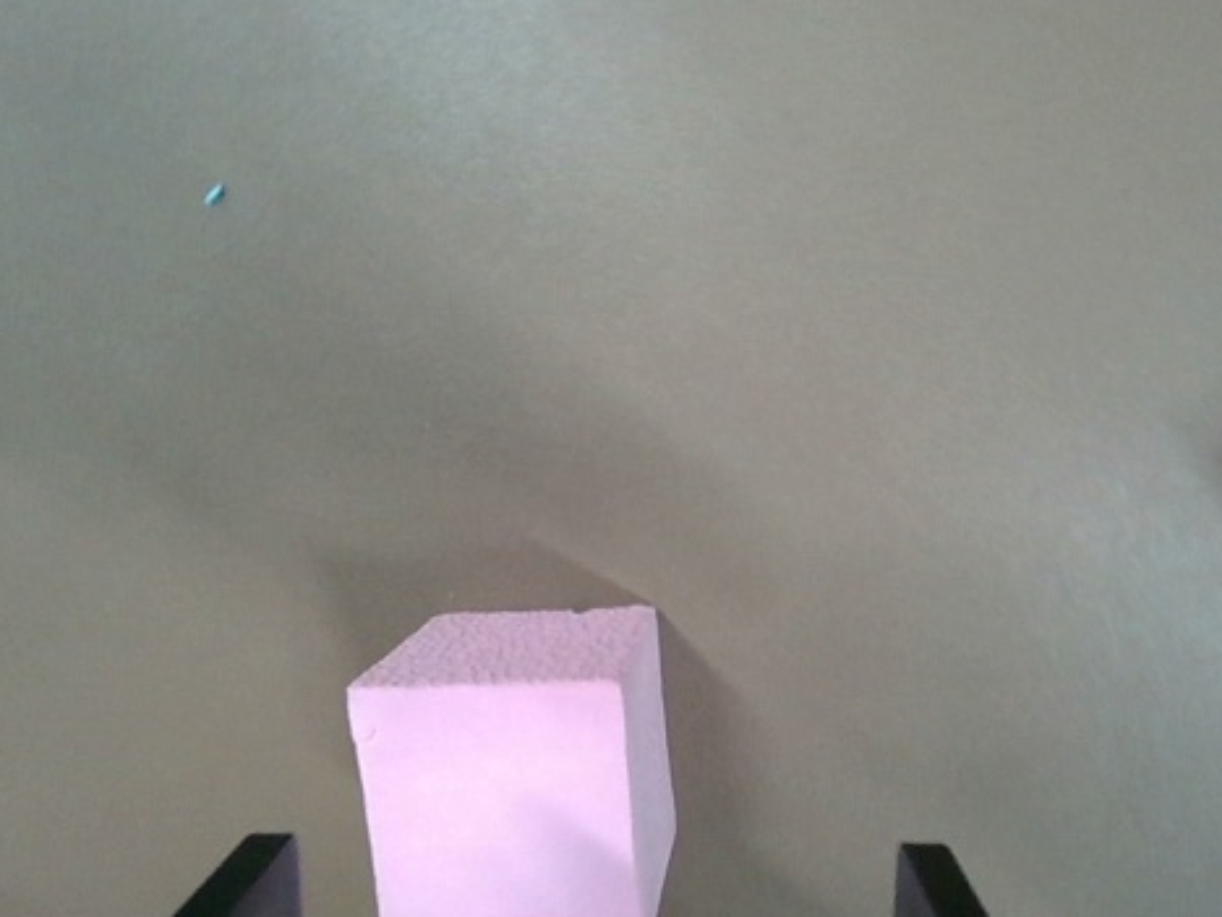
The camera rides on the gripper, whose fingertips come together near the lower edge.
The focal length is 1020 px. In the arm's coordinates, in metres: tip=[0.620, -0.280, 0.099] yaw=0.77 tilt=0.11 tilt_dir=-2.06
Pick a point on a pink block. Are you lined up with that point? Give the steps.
Pink block: pixel (507, 727)
Spot straight below the gripper: (639, 776)
Offset right in the image ≈ -0.026 m
Offset up in the image ≈ 0.013 m
Image right, in the arm's axes = (cos(yaw), sin(yaw)) = (cos(0.77), sin(0.77)) = (0.718, 0.696)
Image up, in the arm's axes = (-sin(yaw), cos(yaw)) = (-0.696, 0.718)
Move = offset right · image right + offset up · image up = -0.026 · (0.718, 0.696) + 0.013 · (-0.696, 0.718) = (-0.028, -0.009) m
Goal = tip + move = (0.620, -0.280) + (-0.028, -0.009) = (0.592, -0.289) m
Length of the move = √((-0.028)² + (-0.009)²) = 0.029 m
Lined up (within 0.02 m)? 0.029 ≥ 0.02, so no
